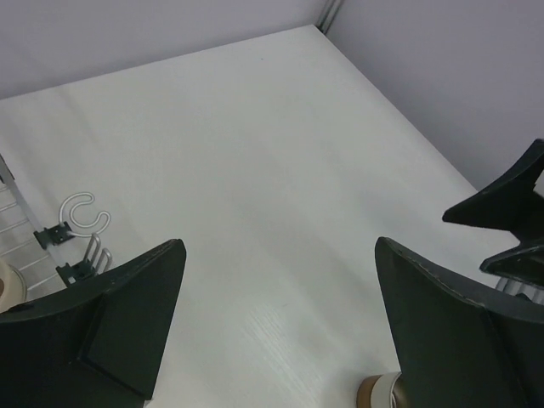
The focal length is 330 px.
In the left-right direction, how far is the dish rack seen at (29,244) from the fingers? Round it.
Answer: 11 inches left
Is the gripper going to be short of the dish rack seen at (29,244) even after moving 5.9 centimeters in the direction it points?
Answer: Yes
